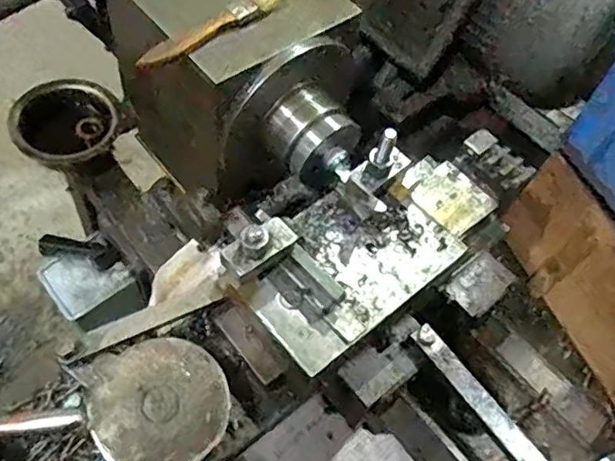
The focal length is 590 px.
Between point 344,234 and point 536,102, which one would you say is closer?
point 344,234

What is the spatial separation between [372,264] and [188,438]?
19.4 centimetres

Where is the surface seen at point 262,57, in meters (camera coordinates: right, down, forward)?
(-0.035, -0.135, 0.451)

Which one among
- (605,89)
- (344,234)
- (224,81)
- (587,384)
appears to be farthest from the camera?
(587,384)

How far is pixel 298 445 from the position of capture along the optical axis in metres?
0.58

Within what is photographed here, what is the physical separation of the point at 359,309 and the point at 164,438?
0.561 feet

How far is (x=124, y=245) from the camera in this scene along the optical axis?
2.376 ft

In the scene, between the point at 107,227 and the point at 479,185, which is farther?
the point at 107,227

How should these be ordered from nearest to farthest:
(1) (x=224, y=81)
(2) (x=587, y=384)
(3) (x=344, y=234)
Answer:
(1) (x=224, y=81) < (3) (x=344, y=234) < (2) (x=587, y=384)

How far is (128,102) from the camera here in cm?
61.5

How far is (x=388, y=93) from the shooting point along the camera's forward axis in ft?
2.47

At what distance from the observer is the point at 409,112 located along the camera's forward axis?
746 millimetres

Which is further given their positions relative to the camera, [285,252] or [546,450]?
[546,450]

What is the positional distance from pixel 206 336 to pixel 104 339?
0.08 m

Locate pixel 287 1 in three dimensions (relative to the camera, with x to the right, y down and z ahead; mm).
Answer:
(-17, -191, 484)

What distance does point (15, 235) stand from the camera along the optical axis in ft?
4.72

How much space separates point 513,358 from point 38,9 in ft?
5.38

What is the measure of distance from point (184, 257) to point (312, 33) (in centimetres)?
30.6

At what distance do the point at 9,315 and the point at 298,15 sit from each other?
117.4cm

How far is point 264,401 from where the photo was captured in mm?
462

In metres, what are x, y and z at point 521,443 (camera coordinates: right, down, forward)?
(0.163, 0.163, 0.469)

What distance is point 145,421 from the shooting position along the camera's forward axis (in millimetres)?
423

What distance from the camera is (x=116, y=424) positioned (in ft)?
1.37
